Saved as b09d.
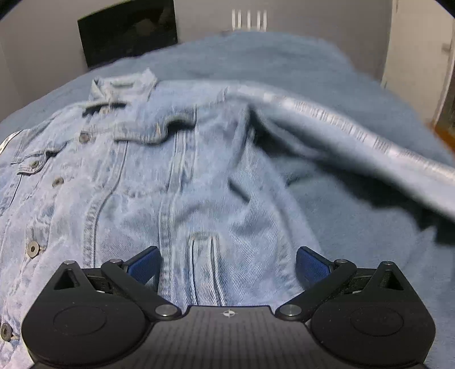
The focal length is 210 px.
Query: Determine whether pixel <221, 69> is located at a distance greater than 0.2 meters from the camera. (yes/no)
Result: yes
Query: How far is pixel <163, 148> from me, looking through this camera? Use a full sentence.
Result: The distance from the camera to pixel <163, 148> is 0.278 meters.
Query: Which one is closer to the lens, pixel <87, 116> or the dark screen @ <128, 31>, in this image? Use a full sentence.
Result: In the depth comparison of pixel <87, 116> and the dark screen @ <128, 31>, the closer one is pixel <87, 116>.
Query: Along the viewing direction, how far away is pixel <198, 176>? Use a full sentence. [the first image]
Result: Seen from the camera, pixel <198, 176> lies at a depth of 0.229 meters.
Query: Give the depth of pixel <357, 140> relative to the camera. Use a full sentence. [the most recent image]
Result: The camera is separated from pixel <357, 140> by 0.187 meters.
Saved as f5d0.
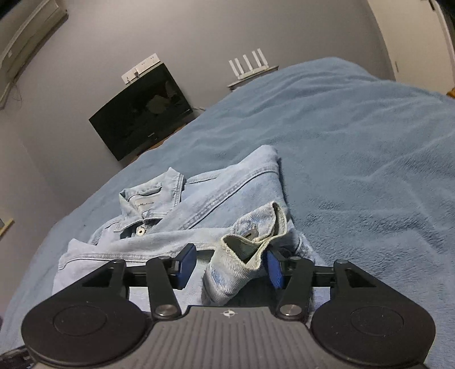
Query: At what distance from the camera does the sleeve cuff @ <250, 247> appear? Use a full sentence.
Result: Along the camera's viewing axis, the sleeve cuff @ <250, 247> is 0.141 meters out.
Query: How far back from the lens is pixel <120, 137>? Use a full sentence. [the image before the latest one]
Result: The camera's distance to pixel <120, 137> comes out to 0.289 meters.
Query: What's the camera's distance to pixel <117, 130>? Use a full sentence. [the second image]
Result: Pixel <117, 130> appears at a camera distance of 1.540 meters.
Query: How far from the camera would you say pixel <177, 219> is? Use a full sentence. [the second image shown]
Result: Pixel <177, 219> is at a depth of 0.314 meters.
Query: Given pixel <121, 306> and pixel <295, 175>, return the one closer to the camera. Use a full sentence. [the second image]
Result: Between pixel <295, 175> and pixel <121, 306>, the nearer to the camera turns out to be pixel <121, 306>.
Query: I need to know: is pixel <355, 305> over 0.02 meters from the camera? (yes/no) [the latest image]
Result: yes
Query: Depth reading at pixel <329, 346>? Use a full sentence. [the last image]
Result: The distance between the lens and pixel <329, 346> is 0.036 meters.
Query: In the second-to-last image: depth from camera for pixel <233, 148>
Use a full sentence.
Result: The distance from the camera to pixel <233, 148> is 0.251 meters.
